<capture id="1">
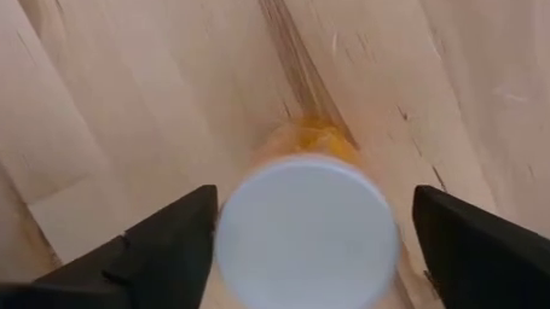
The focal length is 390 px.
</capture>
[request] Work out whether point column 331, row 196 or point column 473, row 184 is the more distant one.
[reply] I'd go with point column 473, row 184.
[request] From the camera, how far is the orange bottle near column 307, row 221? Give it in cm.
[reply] Looks like 8.9 cm.
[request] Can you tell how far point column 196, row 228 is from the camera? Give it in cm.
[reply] The camera is 8.7 cm from point column 196, row 228.
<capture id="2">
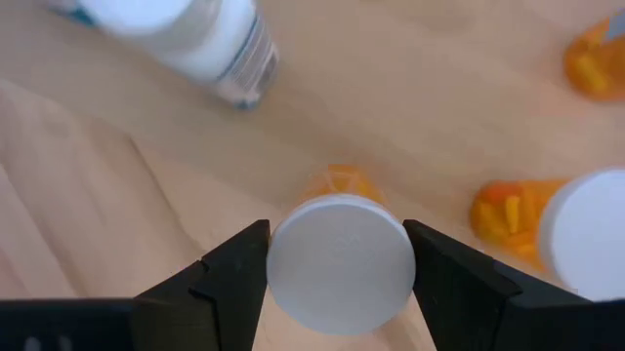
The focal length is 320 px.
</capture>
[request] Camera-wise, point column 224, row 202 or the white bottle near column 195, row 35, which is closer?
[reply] The white bottle near column 195, row 35 sits closer.
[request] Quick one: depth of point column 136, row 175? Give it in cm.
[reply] Somewhere near 32.7 cm.
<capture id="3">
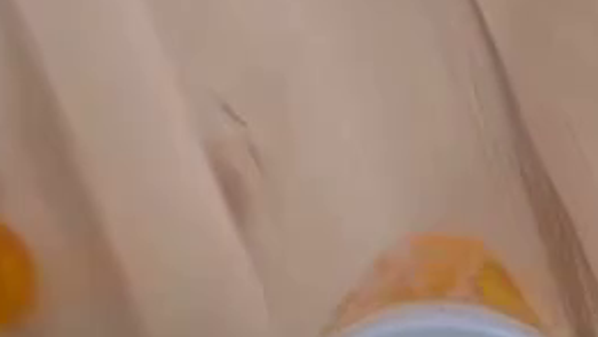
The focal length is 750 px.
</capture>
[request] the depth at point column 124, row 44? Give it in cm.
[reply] Depth: 24.4 cm.
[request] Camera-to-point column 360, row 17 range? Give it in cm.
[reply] The depth is 22.1 cm.
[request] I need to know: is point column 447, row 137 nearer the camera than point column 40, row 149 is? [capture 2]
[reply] Yep
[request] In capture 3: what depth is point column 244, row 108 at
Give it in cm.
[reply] Around 23.2 cm.
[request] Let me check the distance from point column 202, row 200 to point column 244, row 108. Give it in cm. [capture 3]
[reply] Best guess: 3.1 cm.
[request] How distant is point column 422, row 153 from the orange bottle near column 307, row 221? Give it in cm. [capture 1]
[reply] approx 8.2 cm
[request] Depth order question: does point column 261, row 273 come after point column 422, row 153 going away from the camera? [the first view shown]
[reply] Nope
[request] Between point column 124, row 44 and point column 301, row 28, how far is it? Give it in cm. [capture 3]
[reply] Somewhere around 5.7 cm.
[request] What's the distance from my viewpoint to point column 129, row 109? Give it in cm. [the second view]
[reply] Around 17.5 cm.
